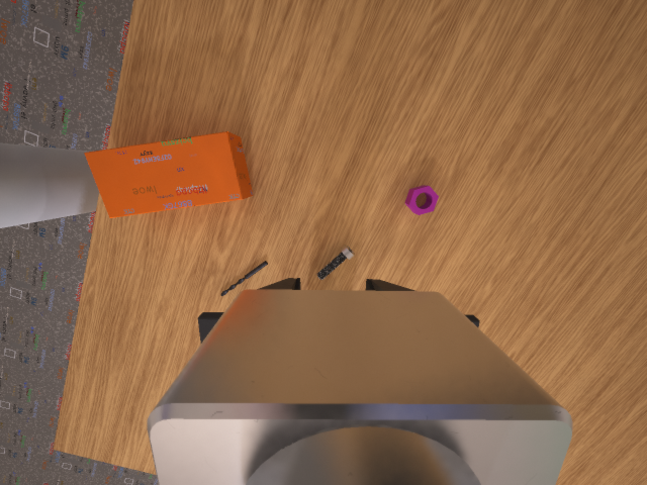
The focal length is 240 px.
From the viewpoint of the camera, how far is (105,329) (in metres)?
0.286

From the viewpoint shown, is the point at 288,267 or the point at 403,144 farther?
the point at 288,267

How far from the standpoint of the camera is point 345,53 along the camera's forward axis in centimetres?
21.4

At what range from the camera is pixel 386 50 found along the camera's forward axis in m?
0.214

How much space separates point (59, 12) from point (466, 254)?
48.30 inches

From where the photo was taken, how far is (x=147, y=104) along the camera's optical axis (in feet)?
0.728

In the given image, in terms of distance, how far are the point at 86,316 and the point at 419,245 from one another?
38.8 cm

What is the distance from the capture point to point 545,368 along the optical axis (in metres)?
0.317

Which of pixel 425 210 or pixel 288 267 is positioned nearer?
pixel 425 210

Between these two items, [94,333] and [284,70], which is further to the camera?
[94,333]

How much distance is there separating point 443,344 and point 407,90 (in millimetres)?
232

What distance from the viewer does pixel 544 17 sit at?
210 mm

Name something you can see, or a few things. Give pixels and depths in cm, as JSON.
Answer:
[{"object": "box", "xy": [171, 174], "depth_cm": 20.5}, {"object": "bolt", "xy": [336, 262], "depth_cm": 25.6}, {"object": "nut", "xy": [428, 203], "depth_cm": 24.6}]

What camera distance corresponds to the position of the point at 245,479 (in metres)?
0.054

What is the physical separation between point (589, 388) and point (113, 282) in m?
0.616

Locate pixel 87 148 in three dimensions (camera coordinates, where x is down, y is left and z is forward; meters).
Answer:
(-0.314, 0.784, 0.806)

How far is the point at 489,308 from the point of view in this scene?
290 mm

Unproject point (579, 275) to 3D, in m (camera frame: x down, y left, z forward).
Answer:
(0.038, -0.296, 0.281)
